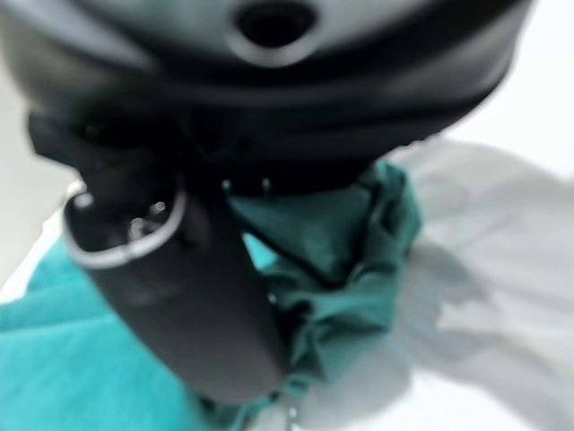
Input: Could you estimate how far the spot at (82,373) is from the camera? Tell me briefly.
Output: Measured from the camera, the spot at (82,373) is 6.2 in away.
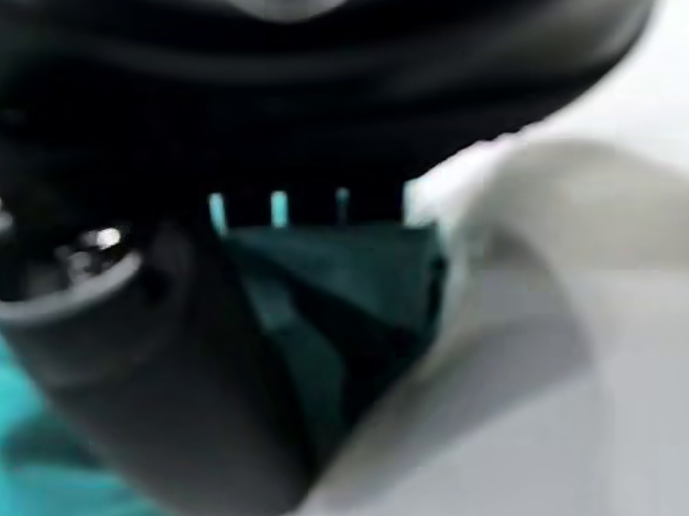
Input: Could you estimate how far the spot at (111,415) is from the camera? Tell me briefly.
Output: Measured from the camera, the spot at (111,415) is 2.5 in away.
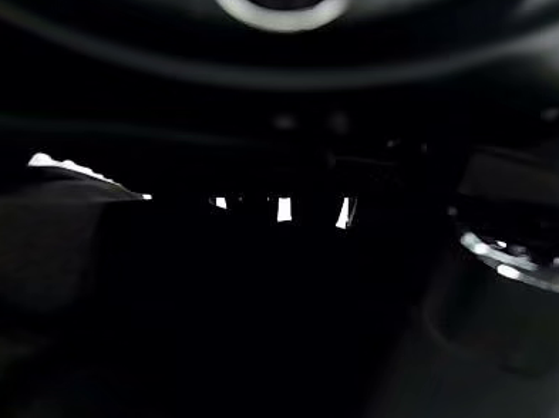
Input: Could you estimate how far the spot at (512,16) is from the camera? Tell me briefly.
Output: Measured from the camera, the spot at (512,16) is 2.0 in away.
